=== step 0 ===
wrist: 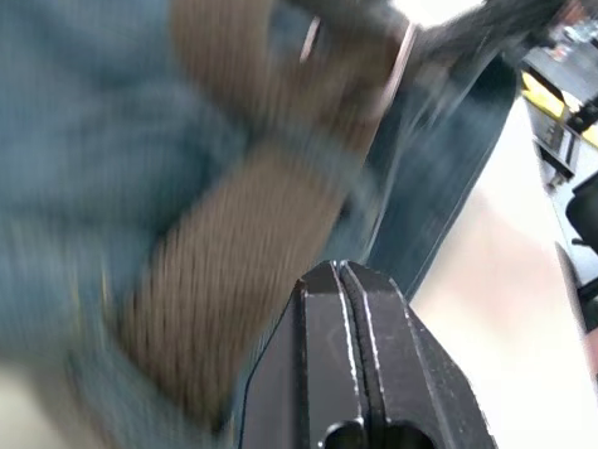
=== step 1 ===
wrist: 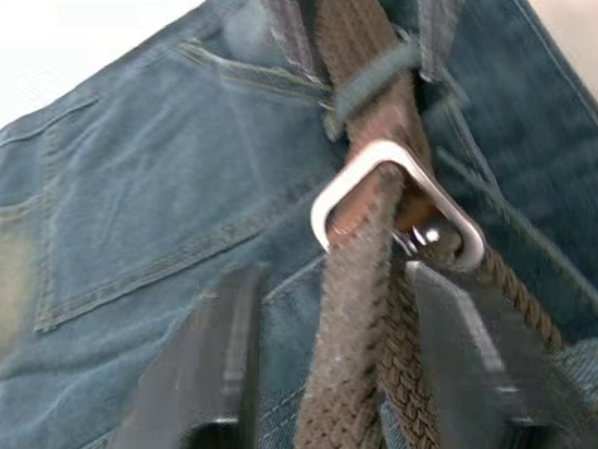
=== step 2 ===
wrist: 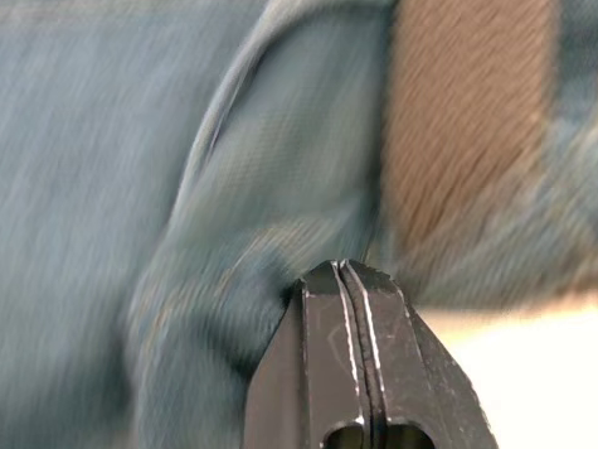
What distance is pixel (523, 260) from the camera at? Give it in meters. 0.086
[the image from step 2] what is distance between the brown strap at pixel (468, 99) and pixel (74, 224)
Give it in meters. 0.079
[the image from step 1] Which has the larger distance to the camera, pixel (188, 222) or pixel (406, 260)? pixel (188, 222)
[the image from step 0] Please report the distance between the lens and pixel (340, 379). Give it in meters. 0.061
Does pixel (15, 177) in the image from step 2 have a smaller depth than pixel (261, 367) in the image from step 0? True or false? false
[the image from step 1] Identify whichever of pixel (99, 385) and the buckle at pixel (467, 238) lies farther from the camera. pixel (99, 385)
